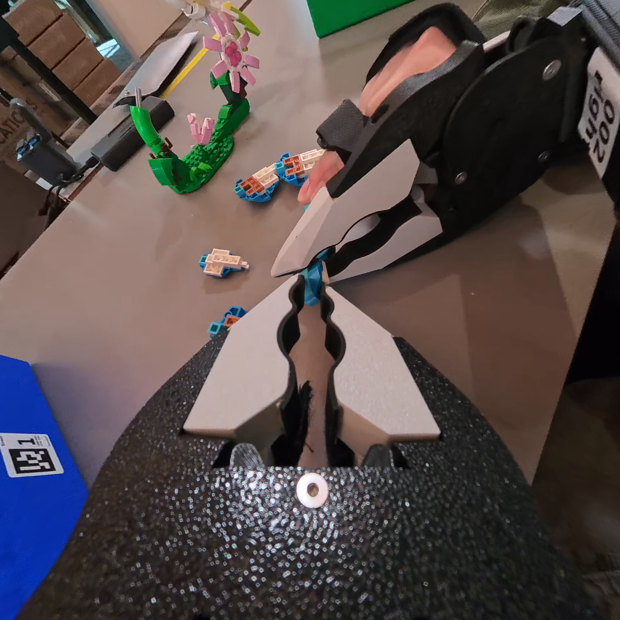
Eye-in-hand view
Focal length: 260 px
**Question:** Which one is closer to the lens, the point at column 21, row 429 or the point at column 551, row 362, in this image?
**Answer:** The point at column 551, row 362.

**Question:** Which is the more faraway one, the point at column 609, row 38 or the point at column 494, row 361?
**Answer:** The point at column 494, row 361.

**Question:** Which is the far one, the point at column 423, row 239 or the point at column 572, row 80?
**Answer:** The point at column 423, row 239.

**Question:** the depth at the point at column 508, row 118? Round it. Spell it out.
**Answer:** Eleven centimetres.

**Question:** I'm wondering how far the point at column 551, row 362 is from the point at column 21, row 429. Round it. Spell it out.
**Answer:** Thirty-four centimetres.

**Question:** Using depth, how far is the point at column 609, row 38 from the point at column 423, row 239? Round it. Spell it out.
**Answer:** Nine centimetres.

